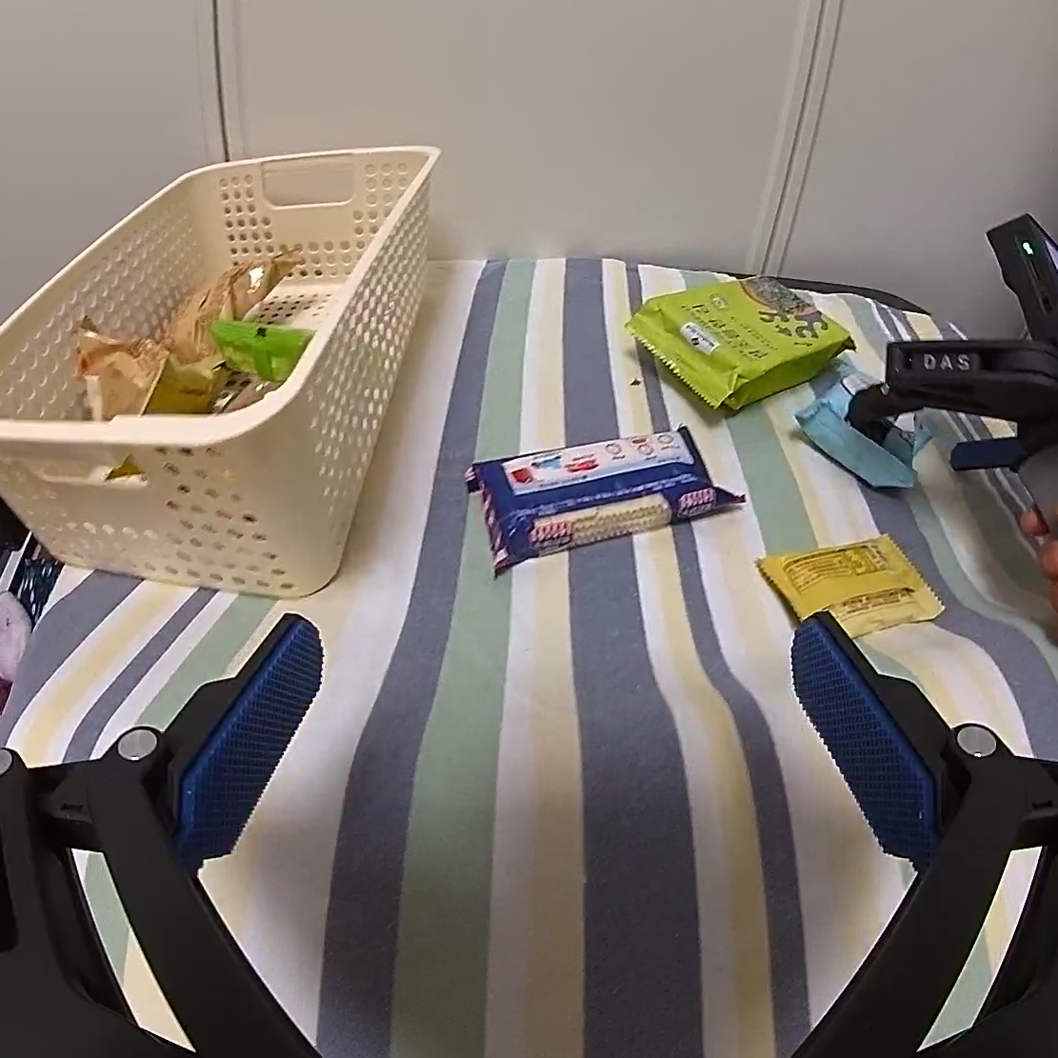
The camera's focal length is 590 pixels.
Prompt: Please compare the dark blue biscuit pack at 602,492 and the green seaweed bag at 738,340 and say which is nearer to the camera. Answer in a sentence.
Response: Between the dark blue biscuit pack at 602,492 and the green seaweed bag at 738,340, the one that comes first in depth is the dark blue biscuit pack.

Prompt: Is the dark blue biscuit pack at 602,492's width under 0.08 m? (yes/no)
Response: Yes.

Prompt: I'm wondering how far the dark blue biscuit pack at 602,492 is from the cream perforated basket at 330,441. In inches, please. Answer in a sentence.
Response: The real-world distance between the cream perforated basket at 330,441 and the dark blue biscuit pack at 602,492 is approximately 4.5 in.

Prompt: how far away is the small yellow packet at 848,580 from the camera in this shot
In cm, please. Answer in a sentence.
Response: From the viewpoint of this photo, the small yellow packet at 848,580 is 23.5 cm away.

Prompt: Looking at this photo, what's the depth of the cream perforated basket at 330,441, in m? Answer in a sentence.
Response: The distance from the camera to the cream perforated basket at 330,441 is 0.204 m.

